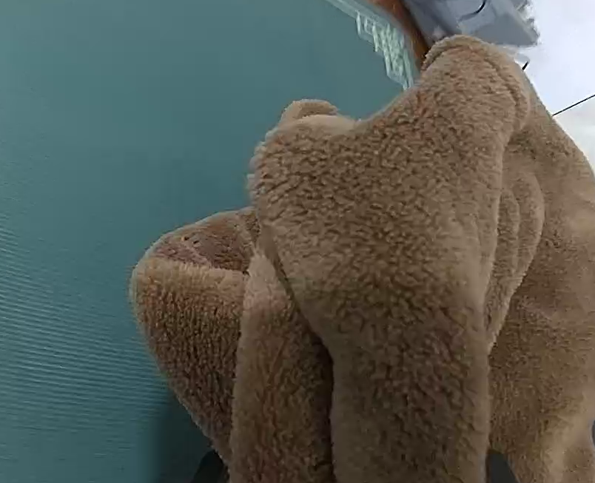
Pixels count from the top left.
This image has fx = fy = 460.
How do the brown fleece garment at [399, 310] and point [127, 124] compare, which is closer to the camera?
A. the brown fleece garment at [399, 310]
B. point [127, 124]
-> A.
Which one is deeper in the image, point [333, 408] or point [351, 12]?
A. point [351, 12]
B. point [333, 408]
-> A.
From the camera, how far is point [379, 450]?
A. 148 mm
B. 68 mm
-> B.
what depth is point [419, 183] at
A. 82 mm
B. 49 mm
-> A.
is point [116, 342] nearer to camera compared to point [341, 192]
A. Yes
B. No
-> B.
